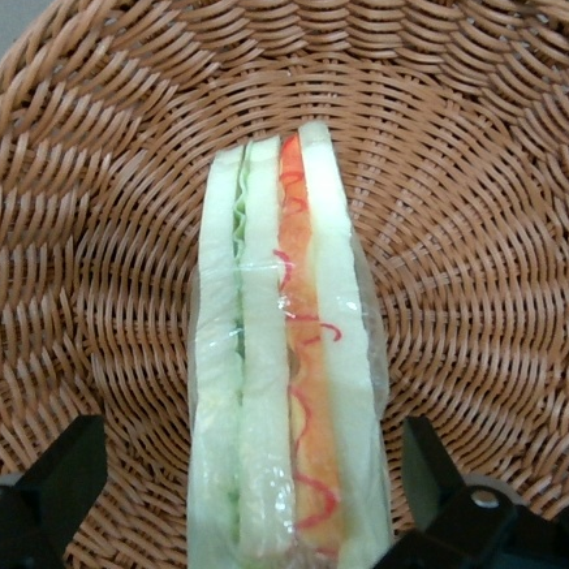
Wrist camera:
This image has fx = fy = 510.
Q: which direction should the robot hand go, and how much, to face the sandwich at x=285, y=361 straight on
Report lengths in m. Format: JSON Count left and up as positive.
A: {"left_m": -0.010, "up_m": 0.032}
